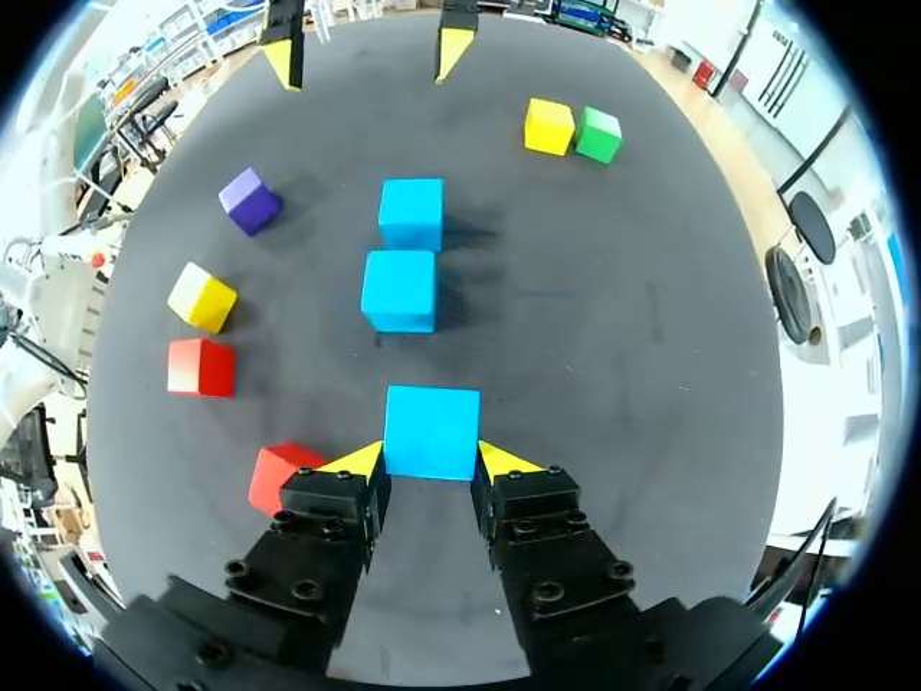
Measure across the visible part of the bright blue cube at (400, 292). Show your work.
True span ≈ 3.1 cm
Edge pixels: (363, 292), (436, 292)
Apparent span = 436 - 363 = 73 px
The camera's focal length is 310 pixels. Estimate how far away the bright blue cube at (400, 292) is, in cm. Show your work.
Depth = focal length × true span / apparent span = 310 × 3.1 / 73 = 13.2 cm
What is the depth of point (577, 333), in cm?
15.0
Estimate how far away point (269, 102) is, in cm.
22.1
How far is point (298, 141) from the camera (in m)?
0.20
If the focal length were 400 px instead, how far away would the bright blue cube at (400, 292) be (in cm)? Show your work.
Depth = focal length × true span / apparent span = 400 × 3.1 / 73 = 17.0 cm
